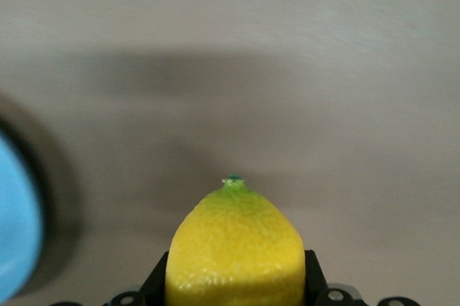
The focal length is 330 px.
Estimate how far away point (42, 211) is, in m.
0.262
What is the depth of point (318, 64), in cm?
22.8
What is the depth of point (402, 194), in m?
0.253
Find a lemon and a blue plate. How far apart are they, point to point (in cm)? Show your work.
Lemon: pixel (236, 265), depth: about 10.8 cm
Blue plate: pixel (17, 202), depth: about 24.7 cm
Offset across the image: about 18.0 cm
Depth offset = 24.7 - 10.8 = 13.9 cm
Distance = sqrt(offset across the image^2 + depth offset^2) = sqrt(18.0^2 + 13.9^2) = 22.7 cm
